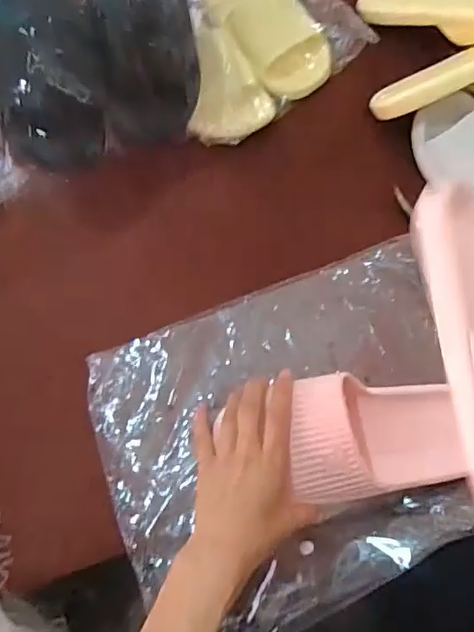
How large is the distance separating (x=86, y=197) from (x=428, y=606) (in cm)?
55.4

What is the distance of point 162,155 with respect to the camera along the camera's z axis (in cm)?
61.9

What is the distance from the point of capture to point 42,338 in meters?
0.616

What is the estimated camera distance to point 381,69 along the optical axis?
0.641m

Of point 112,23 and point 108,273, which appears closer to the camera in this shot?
point 112,23

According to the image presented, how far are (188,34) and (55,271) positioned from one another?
293mm

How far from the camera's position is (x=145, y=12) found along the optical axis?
0.501 meters

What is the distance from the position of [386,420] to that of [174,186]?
35.2cm

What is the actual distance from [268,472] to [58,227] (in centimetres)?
36.5

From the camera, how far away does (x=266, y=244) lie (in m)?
0.632

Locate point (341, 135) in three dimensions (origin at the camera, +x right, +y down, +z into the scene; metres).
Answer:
(0.122, -0.212, 0.616)

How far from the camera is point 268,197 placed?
623 mm

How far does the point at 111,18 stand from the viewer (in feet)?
1.610

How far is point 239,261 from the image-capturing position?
2.105ft

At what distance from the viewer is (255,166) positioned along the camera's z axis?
62.0 cm

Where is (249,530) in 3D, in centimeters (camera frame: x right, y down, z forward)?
(1.0, 15.8, 41.0)

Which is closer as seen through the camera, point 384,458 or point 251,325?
point 384,458

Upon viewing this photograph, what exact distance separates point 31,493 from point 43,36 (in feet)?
1.486

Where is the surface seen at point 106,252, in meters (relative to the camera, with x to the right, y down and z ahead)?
(-0.150, -0.074, 0.634)

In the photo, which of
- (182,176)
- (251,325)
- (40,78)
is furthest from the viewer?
(182,176)

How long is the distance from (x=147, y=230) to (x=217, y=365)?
0.196 meters

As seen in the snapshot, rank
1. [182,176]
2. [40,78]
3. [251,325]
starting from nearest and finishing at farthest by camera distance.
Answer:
[40,78]
[251,325]
[182,176]

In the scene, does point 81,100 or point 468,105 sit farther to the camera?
point 468,105
